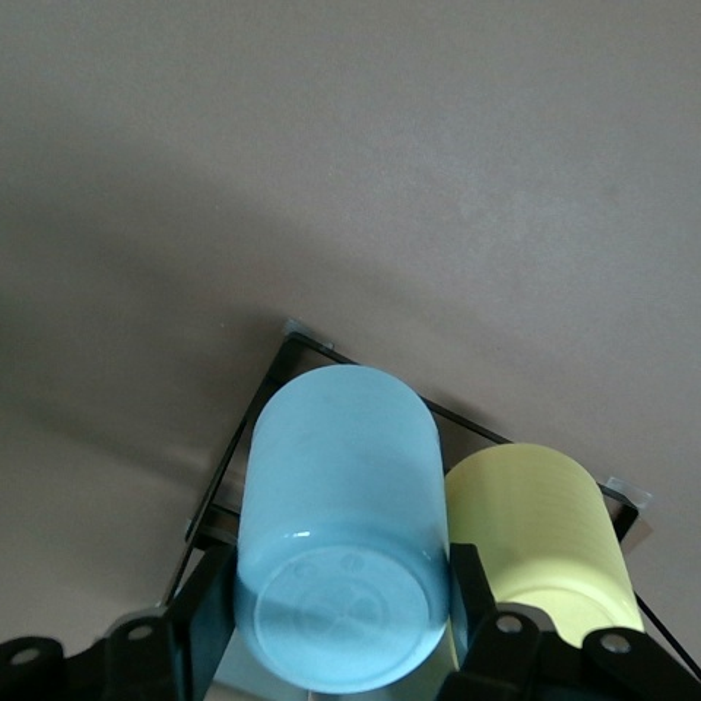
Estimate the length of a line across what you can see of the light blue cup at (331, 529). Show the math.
Real span ≈ 5.4 cm
Endpoints: (240, 529), (446, 529)
Apparent span = 446 - 240 = 206 px
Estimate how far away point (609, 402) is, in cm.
32.4
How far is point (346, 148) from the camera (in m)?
0.277
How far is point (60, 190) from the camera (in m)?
0.270
